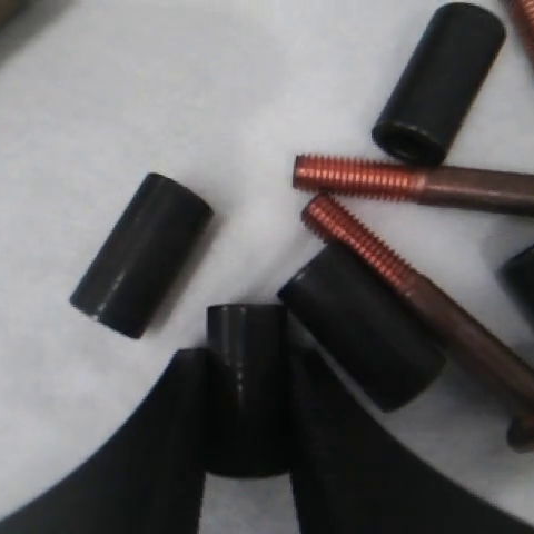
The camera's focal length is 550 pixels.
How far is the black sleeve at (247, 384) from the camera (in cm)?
10.1
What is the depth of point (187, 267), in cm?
12.9
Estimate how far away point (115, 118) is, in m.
0.135
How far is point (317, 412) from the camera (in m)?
0.089
